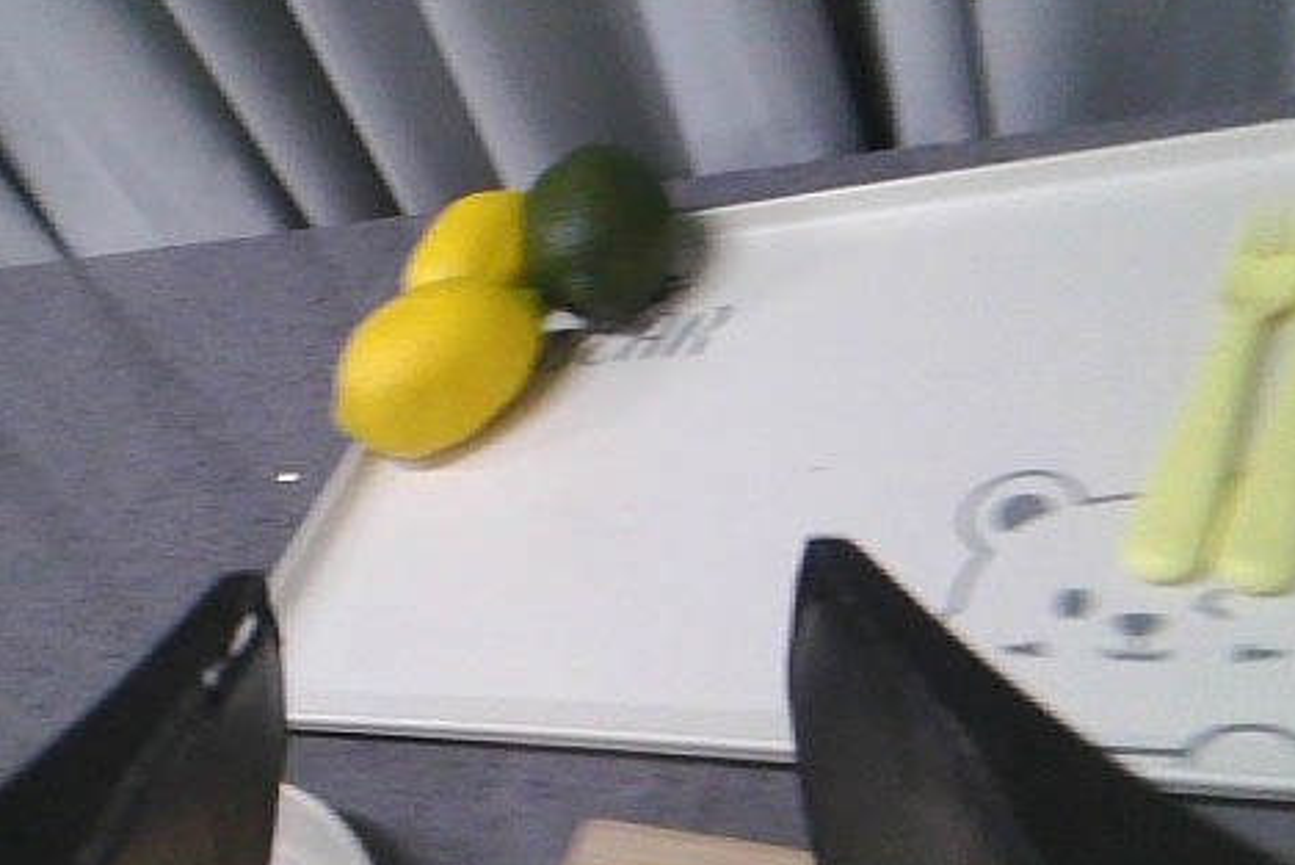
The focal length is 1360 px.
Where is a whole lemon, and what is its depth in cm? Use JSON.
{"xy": [437, 360], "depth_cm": 52.9}
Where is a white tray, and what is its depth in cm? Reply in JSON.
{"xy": [904, 366], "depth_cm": 49.4}
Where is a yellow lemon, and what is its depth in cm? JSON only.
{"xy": [476, 236], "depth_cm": 59.0}
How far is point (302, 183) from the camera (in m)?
0.781
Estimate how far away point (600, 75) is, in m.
0.680
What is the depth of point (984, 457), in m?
0.444
